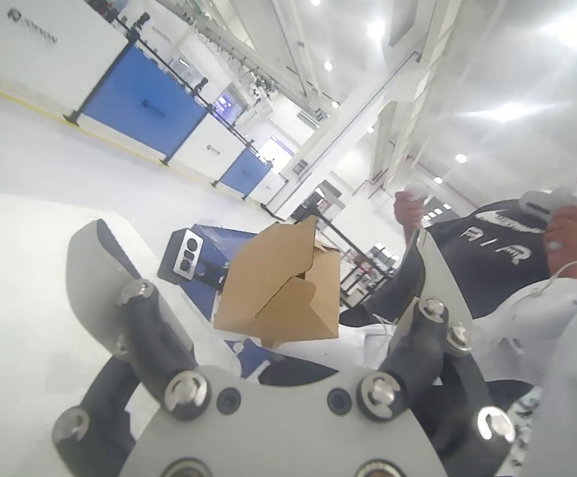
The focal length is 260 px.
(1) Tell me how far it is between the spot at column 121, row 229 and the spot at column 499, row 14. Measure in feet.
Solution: 20 ft.
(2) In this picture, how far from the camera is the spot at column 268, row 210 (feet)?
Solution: 23 ft.
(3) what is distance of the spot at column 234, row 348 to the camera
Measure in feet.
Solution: 2 ft.
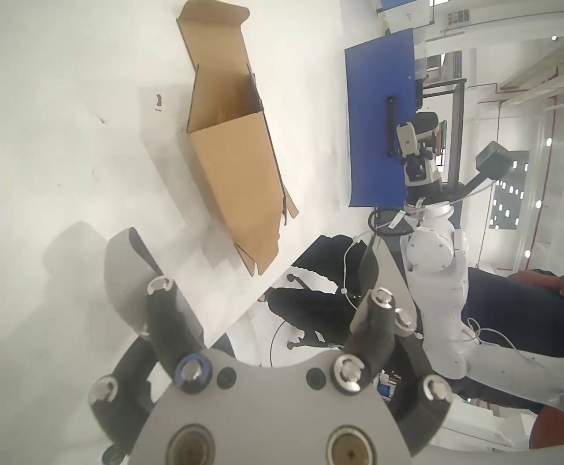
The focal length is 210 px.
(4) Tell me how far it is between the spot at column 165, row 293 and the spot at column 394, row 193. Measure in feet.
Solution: 2 ft.
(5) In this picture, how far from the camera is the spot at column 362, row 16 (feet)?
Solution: 10 ft.
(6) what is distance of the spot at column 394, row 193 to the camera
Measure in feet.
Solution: 2 ft.
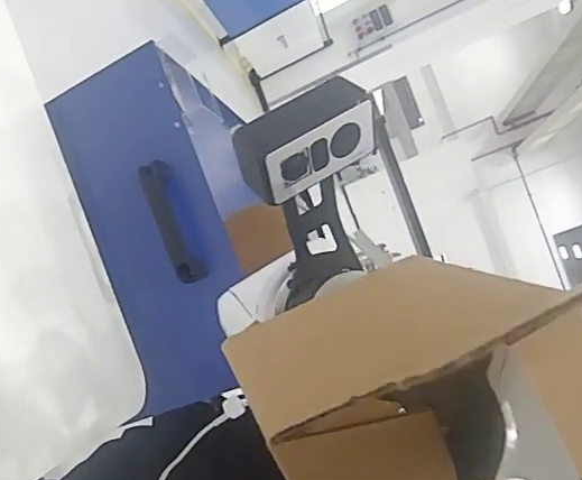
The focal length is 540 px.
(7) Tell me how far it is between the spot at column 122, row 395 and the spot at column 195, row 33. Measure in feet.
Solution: 16 ft.
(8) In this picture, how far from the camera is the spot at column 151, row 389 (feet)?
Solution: 2 ft.
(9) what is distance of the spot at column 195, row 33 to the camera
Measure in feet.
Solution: 17 ft.
